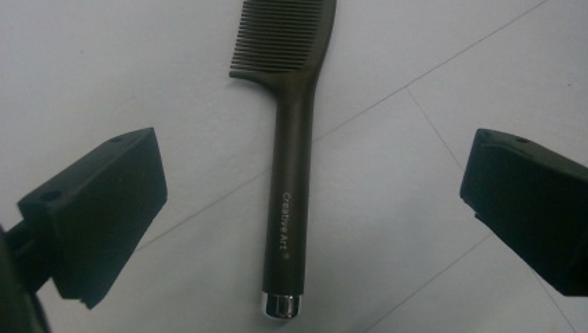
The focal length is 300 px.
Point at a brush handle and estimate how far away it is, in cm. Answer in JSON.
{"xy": [293, 140], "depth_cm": 14.3}
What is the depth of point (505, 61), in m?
0.177
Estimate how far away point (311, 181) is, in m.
0.157
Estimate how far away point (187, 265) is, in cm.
14.5
